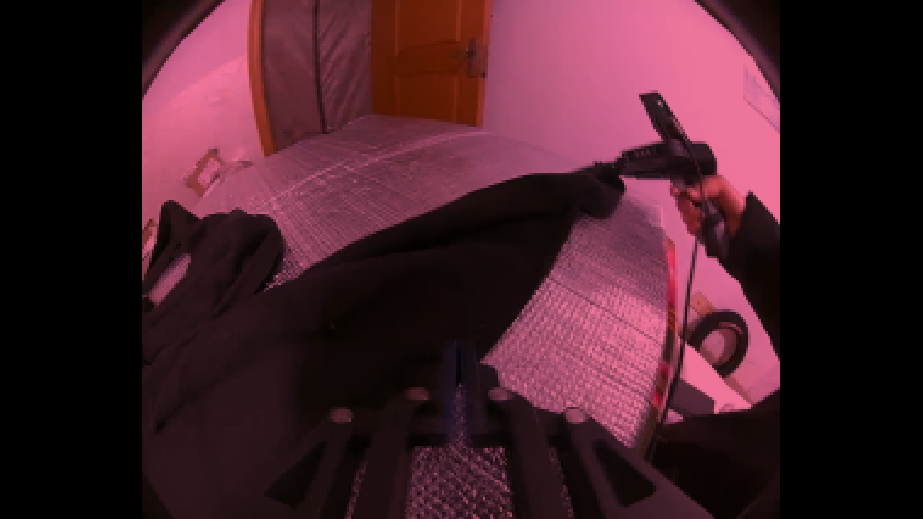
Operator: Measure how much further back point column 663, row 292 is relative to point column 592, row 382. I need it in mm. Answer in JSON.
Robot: {"value_mm": 48}
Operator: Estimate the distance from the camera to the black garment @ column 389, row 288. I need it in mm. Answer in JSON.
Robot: {"value_mm": 132}
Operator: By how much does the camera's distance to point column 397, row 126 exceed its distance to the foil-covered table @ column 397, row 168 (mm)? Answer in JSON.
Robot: {"value_mm": 158}
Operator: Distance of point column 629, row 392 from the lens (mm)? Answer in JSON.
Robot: {"value_mm": 109}
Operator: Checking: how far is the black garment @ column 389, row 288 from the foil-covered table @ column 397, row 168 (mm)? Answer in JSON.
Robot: {"value_mm": 213}
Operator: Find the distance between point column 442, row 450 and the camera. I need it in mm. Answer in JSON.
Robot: {"value_mm": 93}
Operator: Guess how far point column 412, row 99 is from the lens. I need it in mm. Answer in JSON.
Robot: {"value_mm": 1046}
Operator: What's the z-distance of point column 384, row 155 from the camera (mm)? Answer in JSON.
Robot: {"value_mm": 315}
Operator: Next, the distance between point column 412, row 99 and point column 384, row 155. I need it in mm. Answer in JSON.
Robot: {"value_mm": 1089}
